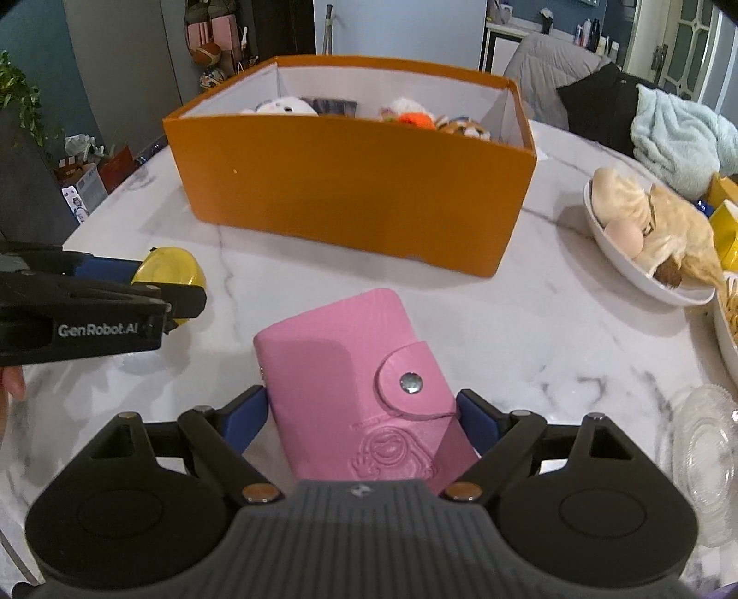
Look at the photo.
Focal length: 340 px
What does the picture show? Two grippers work at a white marble-look table with a pink snap wallet, a yellow object, an orange open box of items and some bowls.
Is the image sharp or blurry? Fairly sharp and clear
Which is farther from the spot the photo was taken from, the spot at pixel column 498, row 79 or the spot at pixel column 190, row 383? The spot at pixel column 498, row 79 is further away.
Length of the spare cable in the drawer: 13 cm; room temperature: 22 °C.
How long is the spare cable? The spare cable is 13 cm long.
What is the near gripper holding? It is holding a pink wallet with a snap closure between its jaws.
